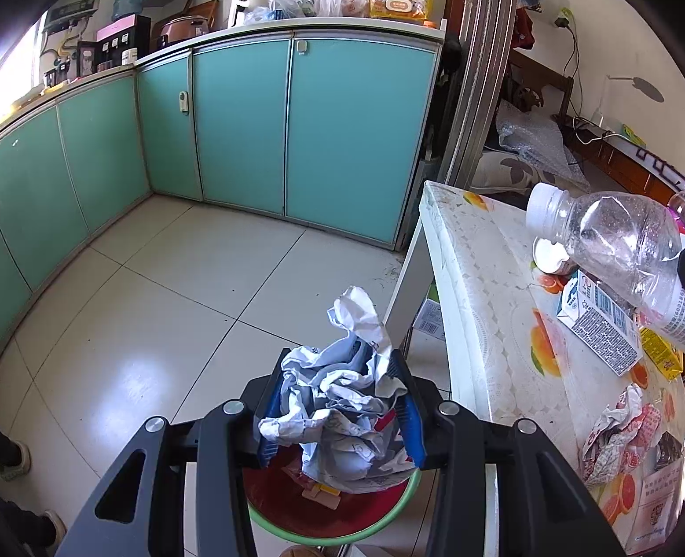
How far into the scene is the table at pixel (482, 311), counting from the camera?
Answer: I'd estimate 19.0 cm.
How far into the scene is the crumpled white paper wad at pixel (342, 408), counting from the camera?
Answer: I'd estimate 7.3 cm.
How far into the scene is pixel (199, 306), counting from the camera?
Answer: I'd estimate 70.9 cm.
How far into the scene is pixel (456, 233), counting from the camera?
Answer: I'd estimate 26.6 cm.
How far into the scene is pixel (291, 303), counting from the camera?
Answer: I'd estimate 76.2 cm.
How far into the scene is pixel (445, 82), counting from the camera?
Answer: I'd estimate 74.4 cm.
